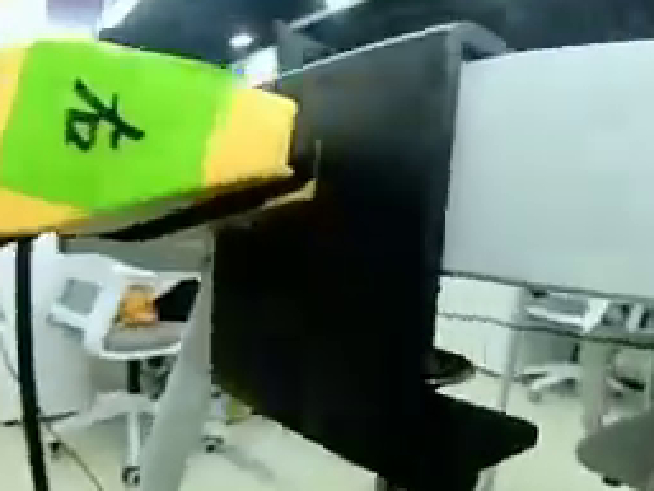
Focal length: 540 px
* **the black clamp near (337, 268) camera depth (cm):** 6.7
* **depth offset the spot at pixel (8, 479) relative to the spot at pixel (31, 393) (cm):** 56.7
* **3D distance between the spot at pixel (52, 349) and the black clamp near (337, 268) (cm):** 194.5
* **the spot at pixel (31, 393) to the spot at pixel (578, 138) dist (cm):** 95.9
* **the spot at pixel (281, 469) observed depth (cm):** 164.8
